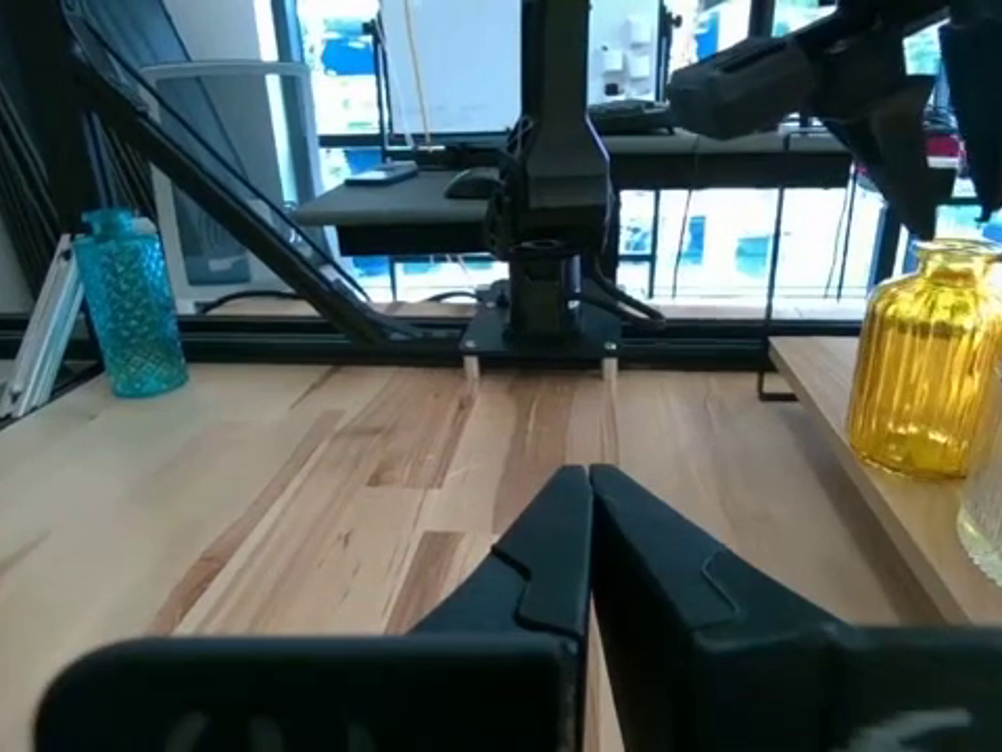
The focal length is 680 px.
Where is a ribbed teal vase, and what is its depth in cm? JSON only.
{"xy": [120, 253], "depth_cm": 48.1}
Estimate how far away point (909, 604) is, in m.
0.286
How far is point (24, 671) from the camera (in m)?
0.260
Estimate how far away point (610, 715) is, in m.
0.238
